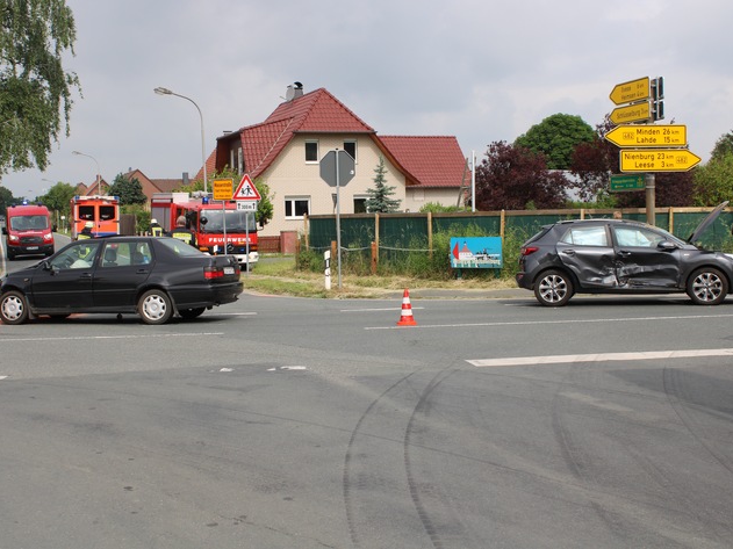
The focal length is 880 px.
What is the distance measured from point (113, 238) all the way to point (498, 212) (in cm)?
1169

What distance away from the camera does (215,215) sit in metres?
32.2

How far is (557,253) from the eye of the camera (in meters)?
16.7

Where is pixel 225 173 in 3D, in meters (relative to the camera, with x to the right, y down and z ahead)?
(-7.91, -5.69, 49.66)

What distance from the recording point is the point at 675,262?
1641cm

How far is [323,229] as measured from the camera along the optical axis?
27.2 metres

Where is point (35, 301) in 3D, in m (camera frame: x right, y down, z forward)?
(-5.64, 0.45, 14.97)

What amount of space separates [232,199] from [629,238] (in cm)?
1268

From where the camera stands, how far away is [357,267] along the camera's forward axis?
25077 millimetres

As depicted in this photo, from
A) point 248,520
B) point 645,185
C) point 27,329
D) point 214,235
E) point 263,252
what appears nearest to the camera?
point 248,520

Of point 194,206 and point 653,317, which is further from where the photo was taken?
point 194,206

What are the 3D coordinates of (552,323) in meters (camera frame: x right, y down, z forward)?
(2.94, 0.77, 14.06)

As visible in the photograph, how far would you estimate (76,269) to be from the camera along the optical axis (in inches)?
583

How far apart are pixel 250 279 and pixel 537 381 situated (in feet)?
57.1

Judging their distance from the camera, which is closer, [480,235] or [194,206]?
[480,235]

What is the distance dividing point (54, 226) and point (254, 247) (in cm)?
1809

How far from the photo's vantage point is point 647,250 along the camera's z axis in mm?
16494

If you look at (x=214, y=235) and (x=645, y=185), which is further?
(x=214, y=235)

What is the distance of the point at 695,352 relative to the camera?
10.8 m

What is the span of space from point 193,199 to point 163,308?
23.8 metres

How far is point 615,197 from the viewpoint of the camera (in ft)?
160

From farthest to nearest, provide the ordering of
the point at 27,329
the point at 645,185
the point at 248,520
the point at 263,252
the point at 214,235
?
the point at 263,252 > the point at 214,235 > the point at 645,185 > the point at 27,329 > the point at 248,520

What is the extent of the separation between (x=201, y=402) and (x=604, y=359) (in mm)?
4873
